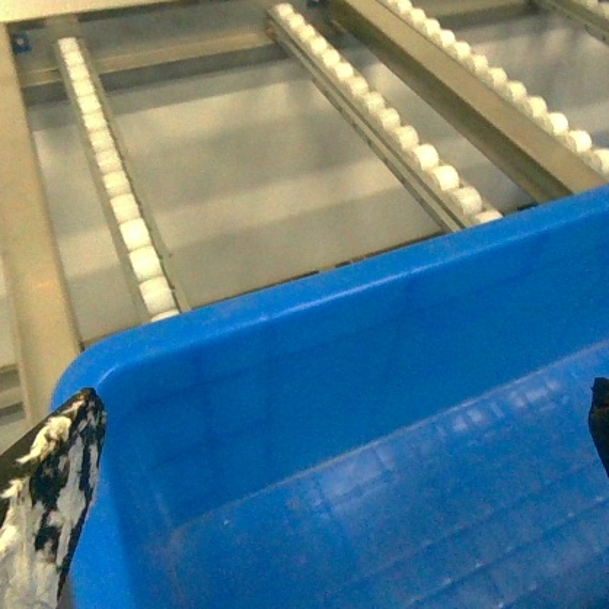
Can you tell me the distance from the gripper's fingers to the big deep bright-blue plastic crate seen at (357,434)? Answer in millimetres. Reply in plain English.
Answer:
That's about 254 millimetres.
